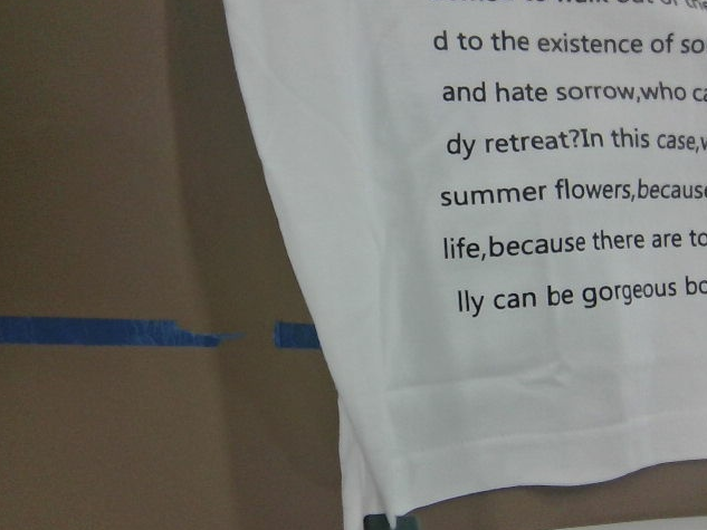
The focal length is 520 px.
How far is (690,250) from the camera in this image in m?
0.232

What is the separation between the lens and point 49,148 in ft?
0.632

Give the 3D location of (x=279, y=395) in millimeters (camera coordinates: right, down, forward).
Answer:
(-29, 51, 203)

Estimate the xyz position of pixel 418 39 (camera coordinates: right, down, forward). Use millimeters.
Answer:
(27, -93, 214)

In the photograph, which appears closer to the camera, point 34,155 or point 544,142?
point 34,155

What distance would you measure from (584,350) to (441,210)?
86mm

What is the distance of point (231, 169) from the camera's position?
204 mm

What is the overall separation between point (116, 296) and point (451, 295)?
0.426 ft

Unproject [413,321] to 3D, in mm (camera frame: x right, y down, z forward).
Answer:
(24, 23, 211)

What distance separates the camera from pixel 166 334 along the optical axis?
0.196m

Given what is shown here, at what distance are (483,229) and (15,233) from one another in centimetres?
17.9

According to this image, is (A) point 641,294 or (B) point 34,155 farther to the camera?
(A) point 641,294

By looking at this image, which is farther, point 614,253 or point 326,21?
point 614,253

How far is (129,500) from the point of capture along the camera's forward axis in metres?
0.191

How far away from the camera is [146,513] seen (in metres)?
0.191

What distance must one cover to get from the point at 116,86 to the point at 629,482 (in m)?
0.269

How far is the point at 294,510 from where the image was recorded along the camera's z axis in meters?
0.201

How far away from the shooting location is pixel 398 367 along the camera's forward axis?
0.210 m

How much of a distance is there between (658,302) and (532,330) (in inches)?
2.44

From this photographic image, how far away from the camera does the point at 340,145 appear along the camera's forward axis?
19.8 cm

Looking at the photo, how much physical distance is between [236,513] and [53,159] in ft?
0.492
